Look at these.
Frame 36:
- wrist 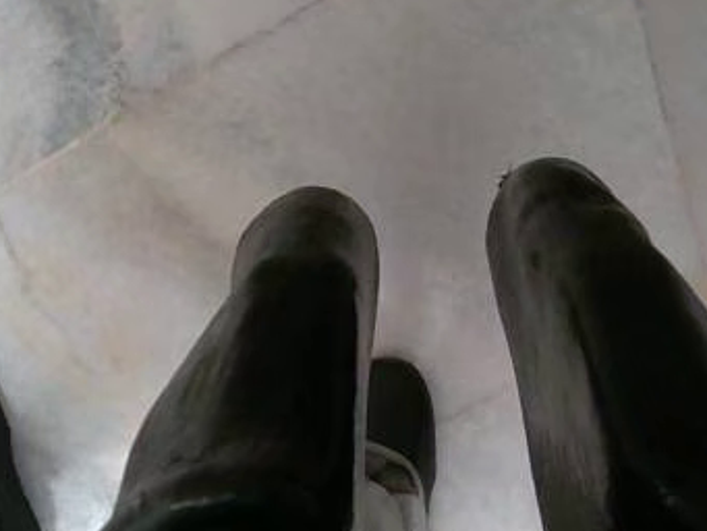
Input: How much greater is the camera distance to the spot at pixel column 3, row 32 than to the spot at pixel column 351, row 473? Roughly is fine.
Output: Around 0.57 meters
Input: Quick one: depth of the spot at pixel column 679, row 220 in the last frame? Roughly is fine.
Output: Around 0.64 meters
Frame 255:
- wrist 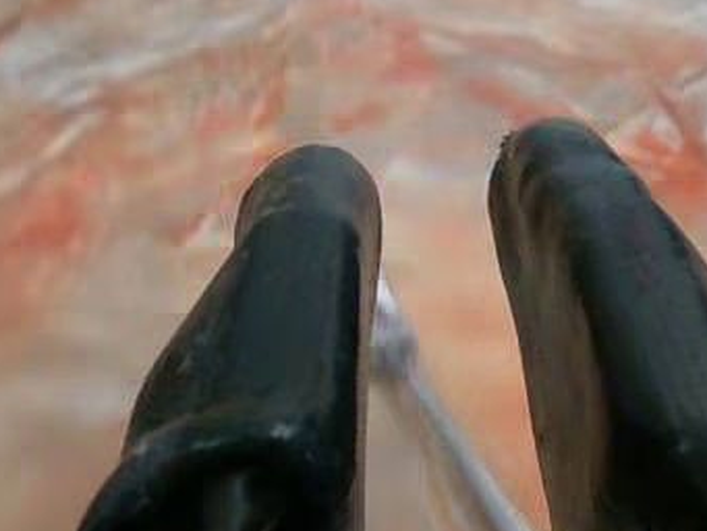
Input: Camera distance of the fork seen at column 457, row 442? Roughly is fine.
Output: Around 0.21 meters
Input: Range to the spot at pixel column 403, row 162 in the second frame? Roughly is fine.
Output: Around 0.32 meters
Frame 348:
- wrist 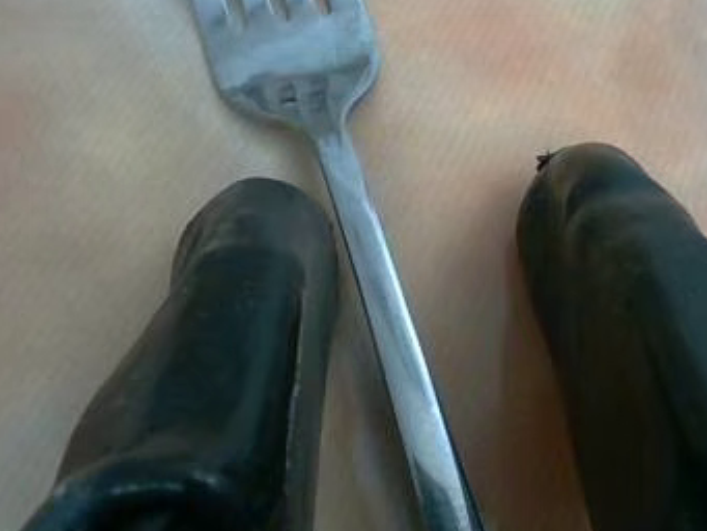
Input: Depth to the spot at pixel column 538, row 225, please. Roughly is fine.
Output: Around 0.11 meters
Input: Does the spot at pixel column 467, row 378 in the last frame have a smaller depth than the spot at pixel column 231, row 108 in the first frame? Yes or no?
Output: Yes
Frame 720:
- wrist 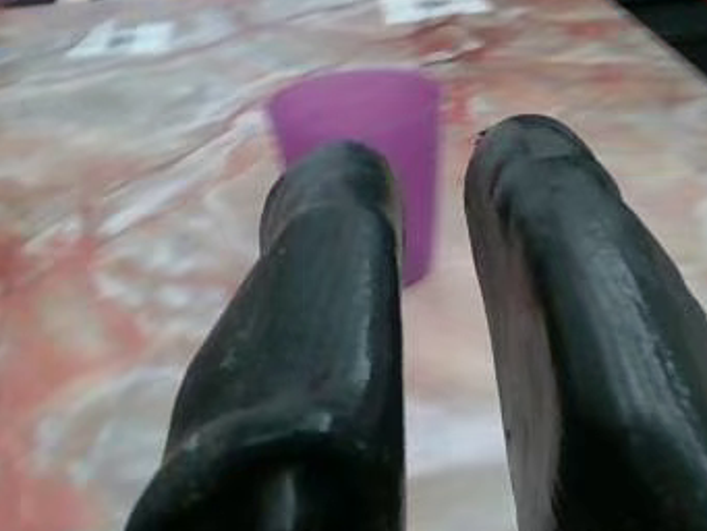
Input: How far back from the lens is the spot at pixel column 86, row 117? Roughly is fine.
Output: Around 0.63 meters
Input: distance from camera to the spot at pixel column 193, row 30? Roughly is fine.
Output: Around 0.83 meters
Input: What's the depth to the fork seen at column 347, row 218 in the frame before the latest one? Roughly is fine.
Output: Around 0.11 meters
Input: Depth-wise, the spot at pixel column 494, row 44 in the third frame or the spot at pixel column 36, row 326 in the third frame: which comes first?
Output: The spot at pixel column 36, row 326 in the third frame
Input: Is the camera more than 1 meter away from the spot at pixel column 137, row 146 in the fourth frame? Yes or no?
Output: No
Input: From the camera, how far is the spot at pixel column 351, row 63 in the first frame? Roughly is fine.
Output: Around 0.64 meters
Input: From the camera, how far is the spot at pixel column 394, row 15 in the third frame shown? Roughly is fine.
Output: Around 0.12 meters
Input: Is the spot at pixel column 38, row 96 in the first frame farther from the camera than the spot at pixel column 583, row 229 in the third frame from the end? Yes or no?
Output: Yes
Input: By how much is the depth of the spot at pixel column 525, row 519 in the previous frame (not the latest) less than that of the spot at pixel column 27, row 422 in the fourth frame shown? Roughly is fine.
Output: 0.24 meters
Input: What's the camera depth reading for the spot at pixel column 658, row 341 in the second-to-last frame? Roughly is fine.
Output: Around 0.07 meters
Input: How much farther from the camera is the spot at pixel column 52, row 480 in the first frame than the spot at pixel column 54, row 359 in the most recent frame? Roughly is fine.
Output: 0.30 meters
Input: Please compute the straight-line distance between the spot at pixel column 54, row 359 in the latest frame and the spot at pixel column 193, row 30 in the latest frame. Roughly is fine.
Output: Around 0.54 meters
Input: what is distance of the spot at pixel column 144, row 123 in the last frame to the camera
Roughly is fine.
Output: Around 0.61 meters
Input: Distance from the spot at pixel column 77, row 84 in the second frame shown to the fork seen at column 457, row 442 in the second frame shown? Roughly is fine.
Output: Around 0.27 meters
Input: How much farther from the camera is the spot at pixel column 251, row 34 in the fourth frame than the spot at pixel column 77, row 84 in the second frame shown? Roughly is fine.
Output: 0.40 meters
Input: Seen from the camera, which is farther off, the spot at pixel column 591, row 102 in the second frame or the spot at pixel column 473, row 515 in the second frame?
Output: The spot at pixel column 591, row 102 in the second frame
